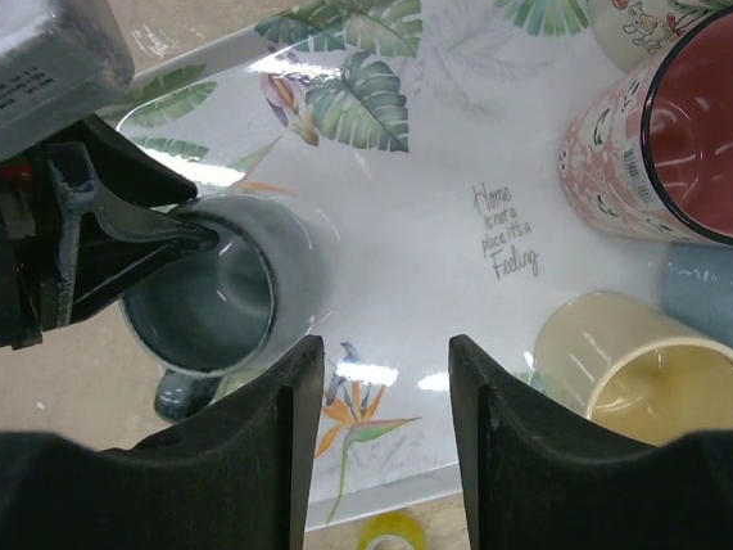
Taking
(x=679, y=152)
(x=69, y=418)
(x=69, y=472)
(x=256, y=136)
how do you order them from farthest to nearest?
(x=69, y=418), (x=256, y=136), (x=679, y=152), (x=69, y=472)

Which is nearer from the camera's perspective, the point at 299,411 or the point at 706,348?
the point at 299,411

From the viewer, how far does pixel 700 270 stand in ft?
0.852

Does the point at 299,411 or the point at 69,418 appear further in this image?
the point at 69,418

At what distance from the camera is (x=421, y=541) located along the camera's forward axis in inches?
13.04

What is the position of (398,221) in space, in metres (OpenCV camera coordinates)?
(0.020, -0.032, 0.309)

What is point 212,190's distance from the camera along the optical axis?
12.74 inches

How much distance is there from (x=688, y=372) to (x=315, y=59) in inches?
10.85

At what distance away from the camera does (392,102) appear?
302 millimetres

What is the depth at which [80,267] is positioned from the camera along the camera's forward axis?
201 mm

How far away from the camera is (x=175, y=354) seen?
0.249 meters

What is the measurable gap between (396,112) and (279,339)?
15.0 centimetres

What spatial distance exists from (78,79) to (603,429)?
0.420 ft

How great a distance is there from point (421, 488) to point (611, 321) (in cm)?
16.4

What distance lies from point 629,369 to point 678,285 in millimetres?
57

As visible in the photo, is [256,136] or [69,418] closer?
[256,136]

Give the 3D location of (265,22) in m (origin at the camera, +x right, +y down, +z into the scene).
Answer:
(-0.057, -0.143, 0.292)

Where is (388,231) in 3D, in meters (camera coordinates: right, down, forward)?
(0.014, -0.026, 0.311)

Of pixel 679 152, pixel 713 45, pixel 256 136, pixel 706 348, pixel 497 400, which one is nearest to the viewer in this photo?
pixel 497 400

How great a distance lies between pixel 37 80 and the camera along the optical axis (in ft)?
0.366

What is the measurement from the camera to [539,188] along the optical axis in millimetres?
296

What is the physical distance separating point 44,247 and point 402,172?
19.3cm

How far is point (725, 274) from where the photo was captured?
238mm
